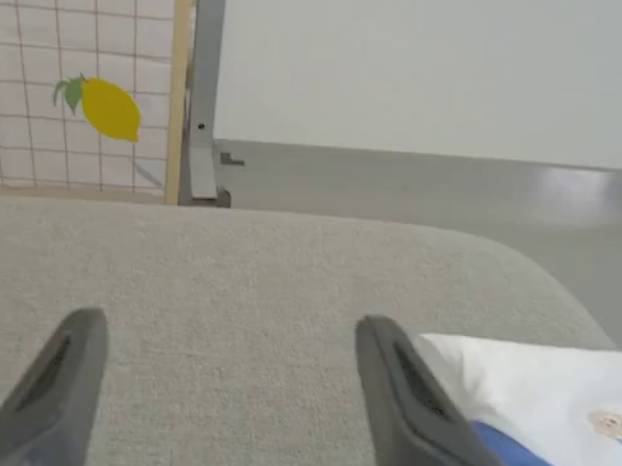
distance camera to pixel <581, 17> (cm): 104.3
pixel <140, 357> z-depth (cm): 28.9
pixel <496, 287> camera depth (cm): 42.4
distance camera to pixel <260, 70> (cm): 100.8
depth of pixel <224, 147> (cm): 115.9
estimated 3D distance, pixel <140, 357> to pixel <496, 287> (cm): 24.0
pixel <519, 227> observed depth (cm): 117.5
